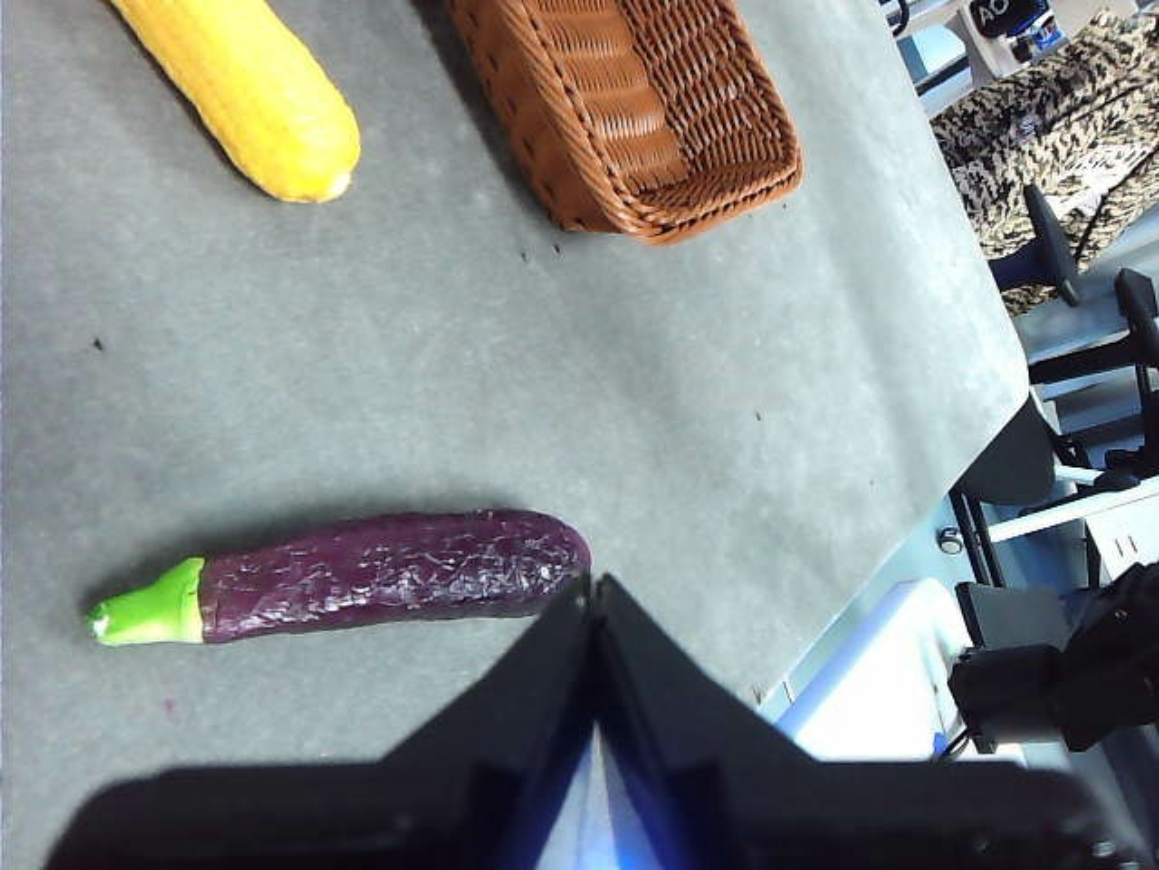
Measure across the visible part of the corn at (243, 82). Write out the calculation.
True size: about 4.3 cm
Endpoints: (200, 116), (299, 40)
Size in the image = sqrt((299 - 200)^2 + (116 - 40)^2) = 125 px
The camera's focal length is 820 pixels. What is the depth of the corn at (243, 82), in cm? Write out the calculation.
Distance = focal length * true size / size in the image = 820 * 4.3 / 125 = 28.2 cm
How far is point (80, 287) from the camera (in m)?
0.26
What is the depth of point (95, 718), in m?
0.23
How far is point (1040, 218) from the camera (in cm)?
144.2
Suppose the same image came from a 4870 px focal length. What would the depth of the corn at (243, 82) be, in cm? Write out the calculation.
Distance = focal length * true size / size in the image = 4870 * 4.3 / 125 = 167.5 cm
